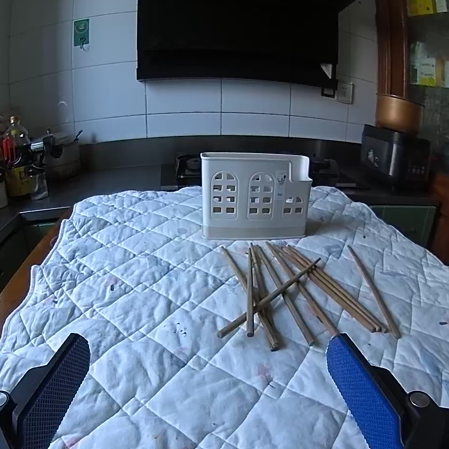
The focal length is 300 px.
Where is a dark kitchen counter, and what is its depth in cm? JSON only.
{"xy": [109, 182], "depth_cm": 99.6}
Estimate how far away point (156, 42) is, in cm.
96.0
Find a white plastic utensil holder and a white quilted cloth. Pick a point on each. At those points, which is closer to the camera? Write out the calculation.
White plastic utensil holder: at (256, 194), depth ≈ 48.8 cm
White quilted cloth: at (157, 375), depth ≈ 26.2 cm
Compare the depths: 26.2 < 48.8
Closer to the camera: white quilted cloth
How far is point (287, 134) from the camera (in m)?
1.305
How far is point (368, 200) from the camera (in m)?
0.914
